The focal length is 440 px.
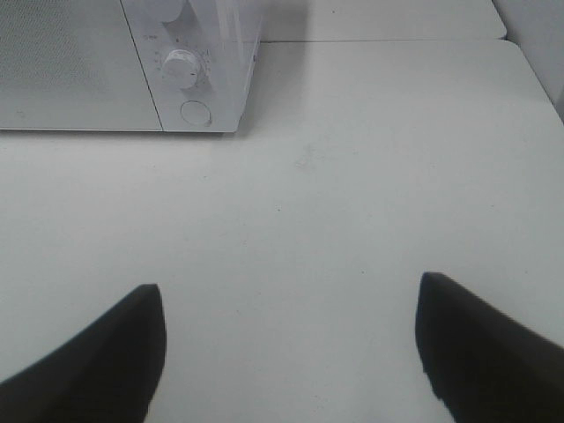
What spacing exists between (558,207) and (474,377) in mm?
452

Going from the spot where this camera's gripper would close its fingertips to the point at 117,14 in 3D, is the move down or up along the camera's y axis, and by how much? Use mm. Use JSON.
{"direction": "up", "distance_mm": 209}

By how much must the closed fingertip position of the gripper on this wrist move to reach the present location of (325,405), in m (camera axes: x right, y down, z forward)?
(0.033, 0.128, 0.216)

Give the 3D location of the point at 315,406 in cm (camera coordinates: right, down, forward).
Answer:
(2.5, 16.0, 33.6)

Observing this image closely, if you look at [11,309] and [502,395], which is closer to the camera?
[502,395]

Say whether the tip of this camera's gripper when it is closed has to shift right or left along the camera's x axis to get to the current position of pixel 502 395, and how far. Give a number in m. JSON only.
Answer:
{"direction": "right", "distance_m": 0.040}

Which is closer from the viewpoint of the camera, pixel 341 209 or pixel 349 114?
pixel 341 209

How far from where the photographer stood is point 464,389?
3.76 inches

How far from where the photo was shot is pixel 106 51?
46.8 cm

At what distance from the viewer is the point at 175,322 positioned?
0.384m

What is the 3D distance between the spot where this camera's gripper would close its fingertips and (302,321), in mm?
274

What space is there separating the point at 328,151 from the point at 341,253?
15.0 centimetres

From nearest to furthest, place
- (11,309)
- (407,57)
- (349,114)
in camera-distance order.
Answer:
(11,309) < (349,114) < (407,57)

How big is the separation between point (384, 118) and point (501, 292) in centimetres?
26.3

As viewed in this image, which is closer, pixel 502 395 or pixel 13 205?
pixel 502 395

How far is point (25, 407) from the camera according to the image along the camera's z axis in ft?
0.198

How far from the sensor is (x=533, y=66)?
61.7 cm

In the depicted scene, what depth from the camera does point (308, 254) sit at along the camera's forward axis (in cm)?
42.9

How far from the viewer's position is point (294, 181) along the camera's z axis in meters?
0.496

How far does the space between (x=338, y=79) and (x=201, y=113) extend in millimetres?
224

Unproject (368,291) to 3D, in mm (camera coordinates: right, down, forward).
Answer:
(79, 87, 401)

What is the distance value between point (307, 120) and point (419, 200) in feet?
0.595

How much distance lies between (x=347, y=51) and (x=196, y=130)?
0.292 meters

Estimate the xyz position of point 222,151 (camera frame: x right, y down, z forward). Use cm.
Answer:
(-7.2, -5.4, 53.3)

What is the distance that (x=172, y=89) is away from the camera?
0.493 m

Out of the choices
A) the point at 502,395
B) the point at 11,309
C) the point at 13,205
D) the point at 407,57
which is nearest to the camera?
the point at 502,395

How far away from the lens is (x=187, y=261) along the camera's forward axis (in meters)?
0.425
